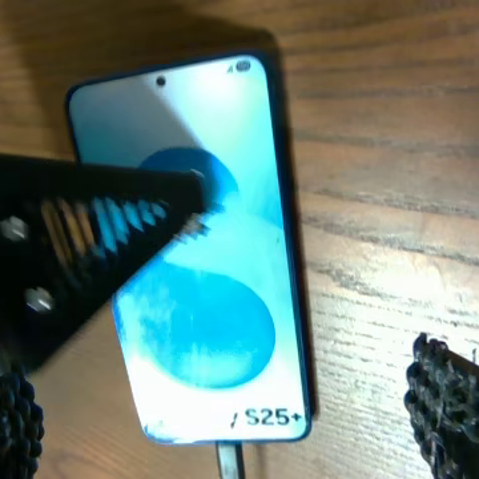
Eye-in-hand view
[INFO] end effector advance needed to reach the glowing phone: 7.9 cm
